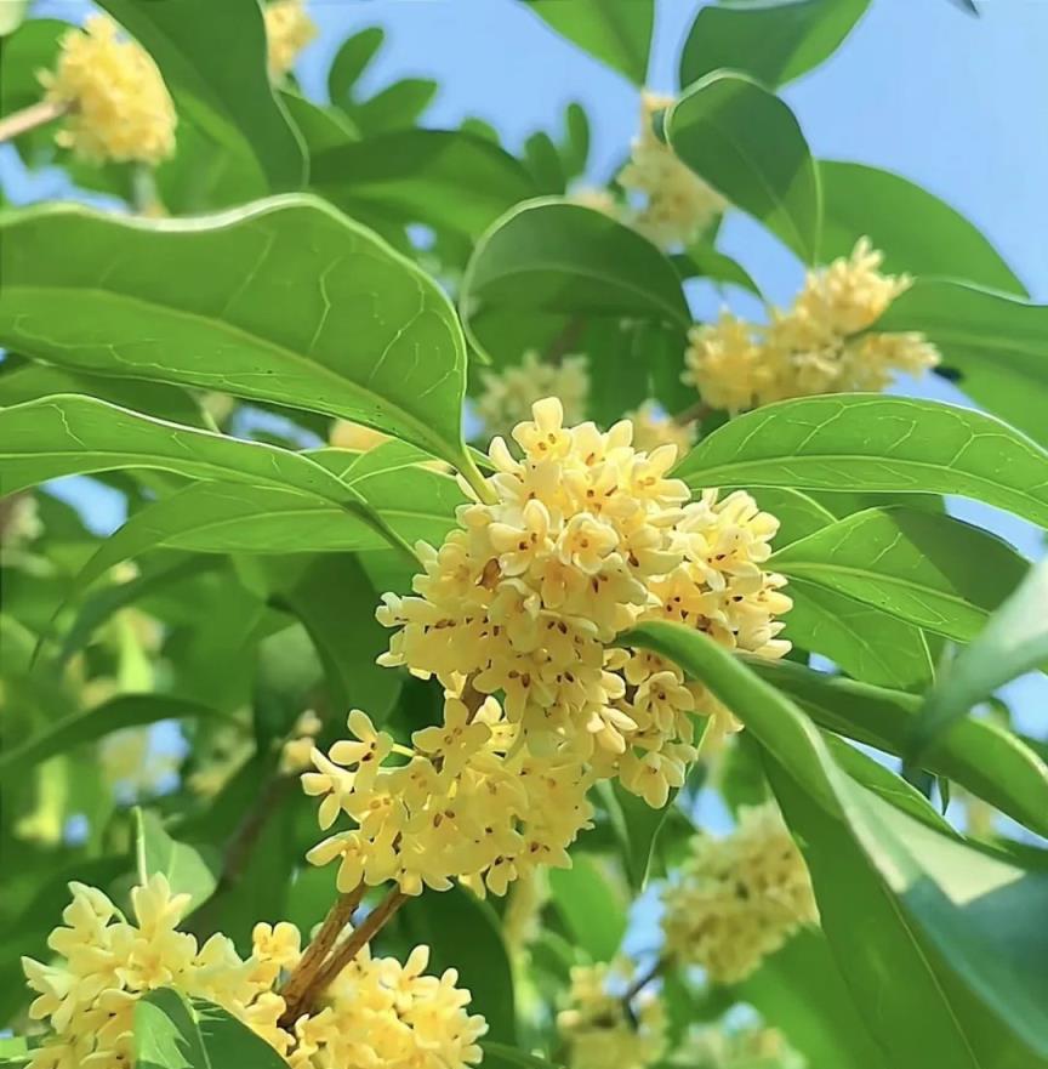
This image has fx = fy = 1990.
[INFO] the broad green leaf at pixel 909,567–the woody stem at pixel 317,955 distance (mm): 108
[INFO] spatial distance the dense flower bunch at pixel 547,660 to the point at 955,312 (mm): 200
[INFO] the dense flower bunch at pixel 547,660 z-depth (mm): 272
